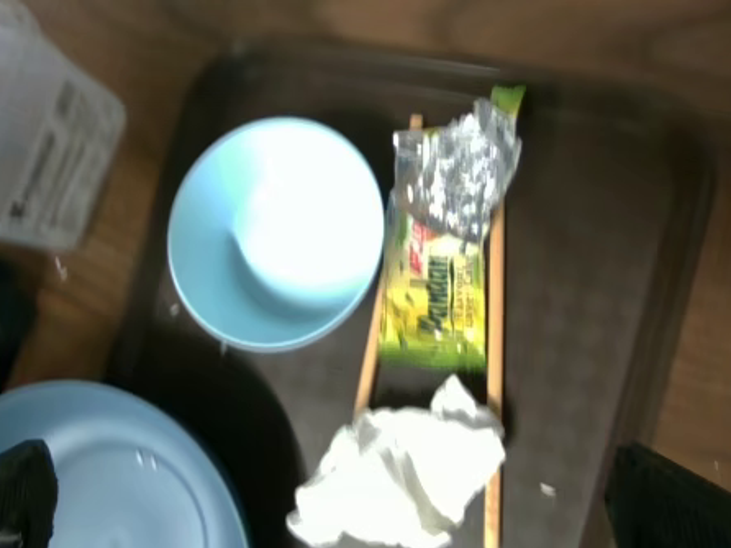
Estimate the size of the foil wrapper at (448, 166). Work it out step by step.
Actual size ≈ 6.7 cm
Edges: (422, 223), (479, 100)
Apparent size = √((479 − 422)² + (223 − 100)²) = 136 px
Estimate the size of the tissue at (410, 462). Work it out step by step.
Actual size ≈ 9.3 cm
Edges: (357, 539), (463, 387)
Apparent size = √((463 − 357)² + (539 − 387)²) = 185 px
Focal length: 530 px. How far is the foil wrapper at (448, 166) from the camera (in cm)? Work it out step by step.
Depth = focal length × actual size / apparent size = 530 × 6.7 / 136 = 26.1 cm
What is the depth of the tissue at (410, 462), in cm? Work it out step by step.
Depth = focal length × actual size / apparent size = 530 × 9.3 / 185 = 26.6 cm
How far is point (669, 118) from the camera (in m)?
0.272
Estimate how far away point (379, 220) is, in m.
0.260
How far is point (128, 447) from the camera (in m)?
0.317
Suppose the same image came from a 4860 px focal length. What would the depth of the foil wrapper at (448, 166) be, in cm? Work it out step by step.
Depth = focal length × actual size / apparent size = 4860 × 6.7 / 136 = 239.4 cm
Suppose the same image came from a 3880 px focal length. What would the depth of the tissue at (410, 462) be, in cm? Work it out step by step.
Depth = focal length × actual size / apparent size = 3880 × 9.3 / 185 = 195.0 cm
